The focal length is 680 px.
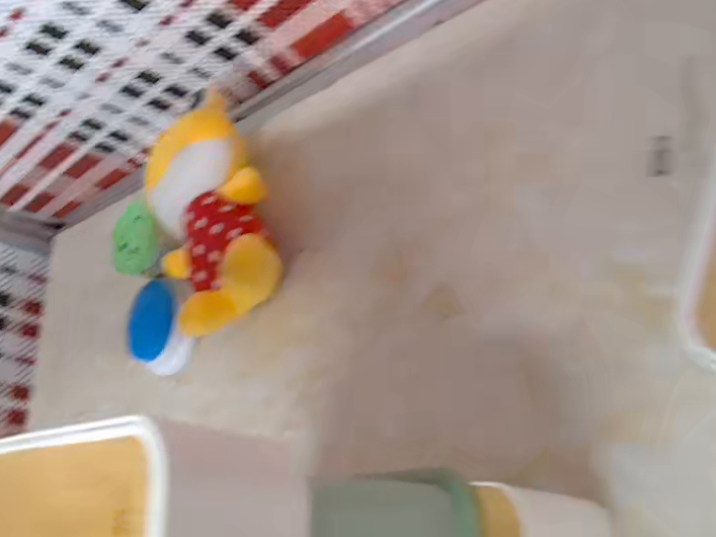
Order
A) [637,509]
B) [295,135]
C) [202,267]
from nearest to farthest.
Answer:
[637,509], [202,267], [295,135]

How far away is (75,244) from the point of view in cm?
82.5

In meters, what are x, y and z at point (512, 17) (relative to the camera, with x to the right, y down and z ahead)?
(0.098, -0.156, 0.470)

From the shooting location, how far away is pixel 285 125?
1.964ft

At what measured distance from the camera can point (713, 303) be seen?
0.959ft

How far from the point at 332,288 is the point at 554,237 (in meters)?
0.169

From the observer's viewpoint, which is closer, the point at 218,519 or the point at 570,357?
the point at 218,519

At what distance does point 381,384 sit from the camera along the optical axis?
46.1 cm

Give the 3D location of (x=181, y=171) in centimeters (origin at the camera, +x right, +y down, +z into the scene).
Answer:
(-14.8, -7.5, 54.6)

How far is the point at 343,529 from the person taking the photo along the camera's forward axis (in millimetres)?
229

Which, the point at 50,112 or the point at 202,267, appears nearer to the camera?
the point at 202,267

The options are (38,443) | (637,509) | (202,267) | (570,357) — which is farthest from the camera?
(202,267)

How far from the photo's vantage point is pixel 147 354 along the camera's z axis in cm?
60.1

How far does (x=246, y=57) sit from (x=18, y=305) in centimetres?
49.0

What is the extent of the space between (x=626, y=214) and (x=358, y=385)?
194mm

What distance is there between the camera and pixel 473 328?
1.403 ft

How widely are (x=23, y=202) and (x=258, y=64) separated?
431 millimetres

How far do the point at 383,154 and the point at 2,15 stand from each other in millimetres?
354

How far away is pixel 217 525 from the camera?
0.188m

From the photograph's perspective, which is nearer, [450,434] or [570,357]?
[570,357]

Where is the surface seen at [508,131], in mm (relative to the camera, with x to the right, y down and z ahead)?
(91, -81, 448)

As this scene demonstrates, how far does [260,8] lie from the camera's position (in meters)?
0.584

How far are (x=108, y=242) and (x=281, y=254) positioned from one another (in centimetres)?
30.7
